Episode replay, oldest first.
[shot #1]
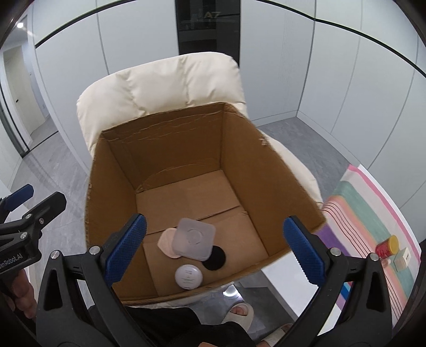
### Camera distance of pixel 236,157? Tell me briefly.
The photo places pixel 236,157 at a depth of 14.0 inches.

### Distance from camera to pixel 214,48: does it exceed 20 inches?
yes

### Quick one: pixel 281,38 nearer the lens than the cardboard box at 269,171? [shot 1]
no

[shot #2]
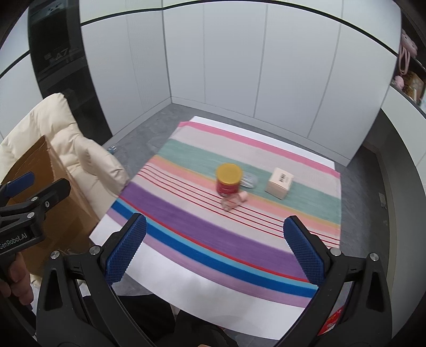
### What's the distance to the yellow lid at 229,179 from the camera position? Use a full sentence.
The distance from the camera to the yellow lid at 229,179 comes out to 13.2 inches.

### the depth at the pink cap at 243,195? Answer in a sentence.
The pink cap at 243,195 is at a depth of 14.0 inches.

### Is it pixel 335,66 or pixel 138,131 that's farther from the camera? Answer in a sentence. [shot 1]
Comparing how far pixel 335,66 and pixel 138,131 are from the camera, the farther is pixel 335,66.

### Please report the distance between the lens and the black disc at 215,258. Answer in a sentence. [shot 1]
From the lens, the black disc at 215,258 is about 12.1 inches away.

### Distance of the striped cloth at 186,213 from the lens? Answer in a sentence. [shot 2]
The z-distance from the camera to the striped cloth at 186,213 is 13.7 inches.

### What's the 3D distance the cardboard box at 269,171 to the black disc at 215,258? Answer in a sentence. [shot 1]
A string stretched from the cardboard box at 269,171 to the black disc at 215,258 would measure 8.3 inches.

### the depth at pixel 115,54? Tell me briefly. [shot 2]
Measured from the camera, pixel 115,54 is 31.9 inches away.

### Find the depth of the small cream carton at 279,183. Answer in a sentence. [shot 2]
The camera sees the small cream carton at 279,183 at a depth of 13.7 inches.

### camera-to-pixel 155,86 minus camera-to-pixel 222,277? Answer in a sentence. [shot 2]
Pixel 155,86 is more remote from the camera than pixel 222,277 by 41.8 inches.

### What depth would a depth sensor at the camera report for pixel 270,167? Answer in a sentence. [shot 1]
Relative to the camera, pixel 270,167 sits at a depth of 9.7 inches.

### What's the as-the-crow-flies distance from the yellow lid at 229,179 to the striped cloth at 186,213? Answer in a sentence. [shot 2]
The estimated distance from the striped cloth at 186,213 to the yellow lid at 229,179 is 4.7 inches.

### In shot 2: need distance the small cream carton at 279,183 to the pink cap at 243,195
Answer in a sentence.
distance from the small cream carton at 279,183 to the pink cap at 243,195 is roughly 3.5 inches

